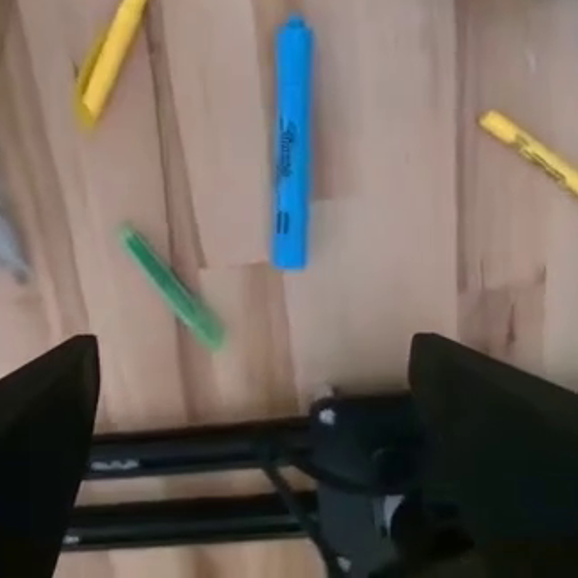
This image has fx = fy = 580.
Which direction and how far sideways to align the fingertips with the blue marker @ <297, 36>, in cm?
3.0 right
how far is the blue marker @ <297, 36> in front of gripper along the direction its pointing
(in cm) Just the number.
19.1
